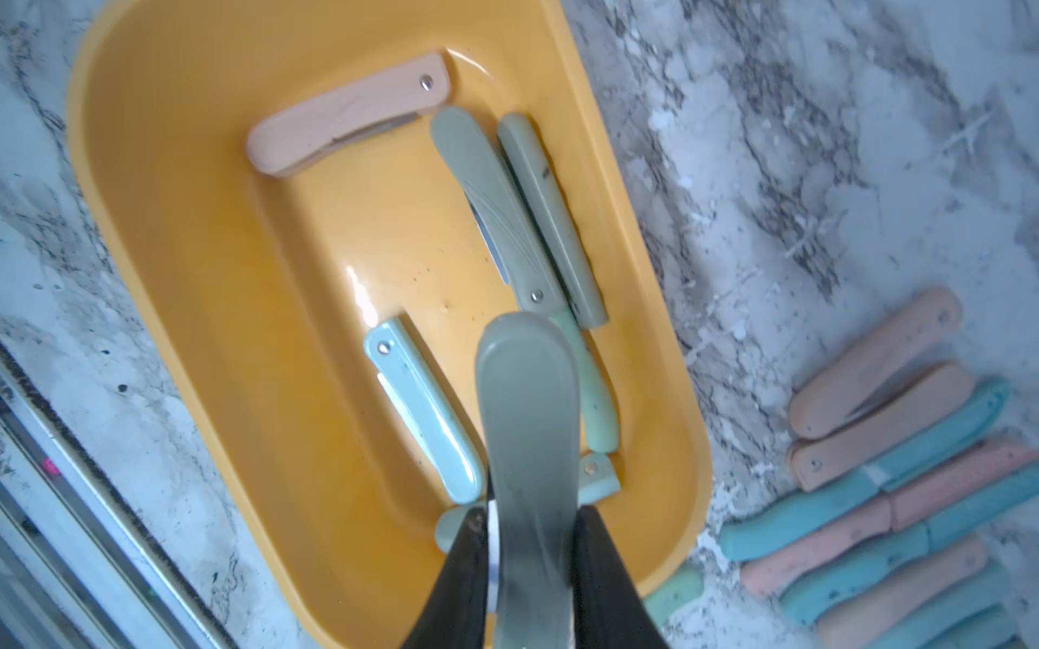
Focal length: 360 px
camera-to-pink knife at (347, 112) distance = 169 mm
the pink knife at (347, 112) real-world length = 99 mm
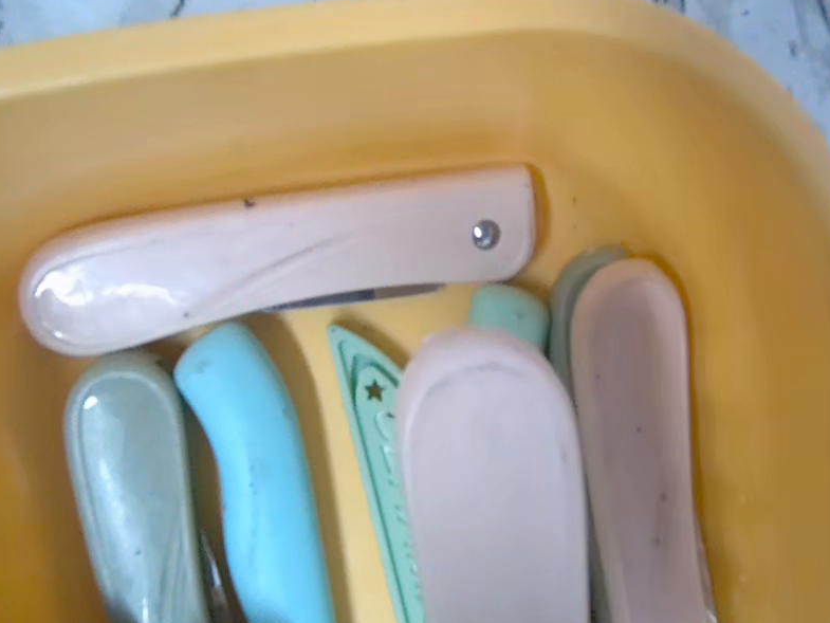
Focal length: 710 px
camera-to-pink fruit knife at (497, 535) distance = 84 mm
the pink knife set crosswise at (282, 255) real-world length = 100 mm
